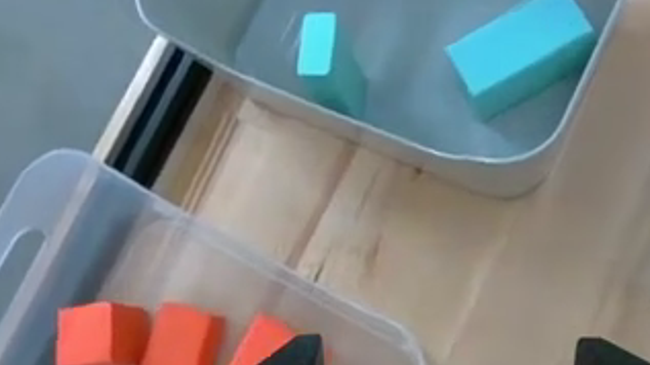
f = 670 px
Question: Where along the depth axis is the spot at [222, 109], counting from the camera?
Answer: The depth is 37.6 cm.

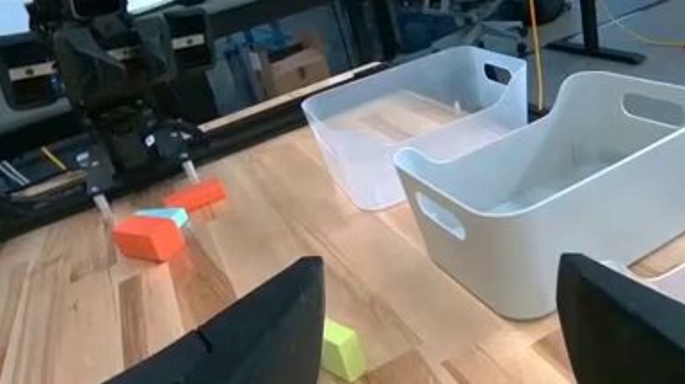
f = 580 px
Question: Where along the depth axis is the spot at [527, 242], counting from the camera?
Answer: The depth is 30.8 cm.

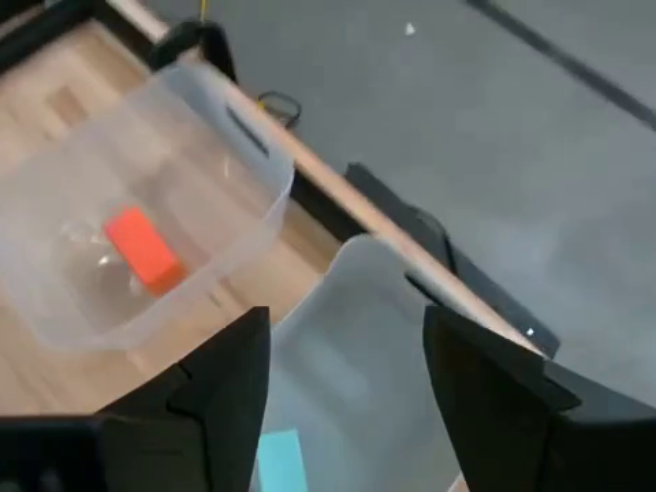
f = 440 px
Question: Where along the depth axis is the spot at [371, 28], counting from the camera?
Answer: The depth is 163.4 cm.

